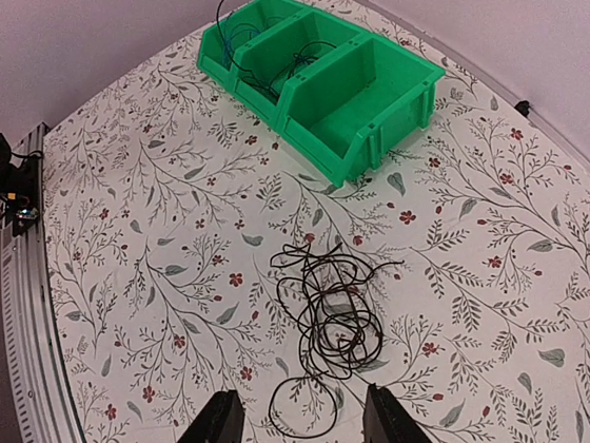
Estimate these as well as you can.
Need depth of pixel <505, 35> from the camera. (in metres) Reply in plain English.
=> Looks like 0.387 meters.
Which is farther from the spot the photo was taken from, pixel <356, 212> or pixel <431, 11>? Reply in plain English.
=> I'd go with pixel <431, 11>.
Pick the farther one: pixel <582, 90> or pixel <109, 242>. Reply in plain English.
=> Pixel <109, 242> sits farther back.
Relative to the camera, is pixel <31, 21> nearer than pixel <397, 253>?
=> No
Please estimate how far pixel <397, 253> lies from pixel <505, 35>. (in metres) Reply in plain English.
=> 0.339 meters or so.
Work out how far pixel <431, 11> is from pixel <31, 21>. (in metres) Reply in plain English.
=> ~0.768 meters
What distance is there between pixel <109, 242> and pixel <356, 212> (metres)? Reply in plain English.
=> 0.343 meters
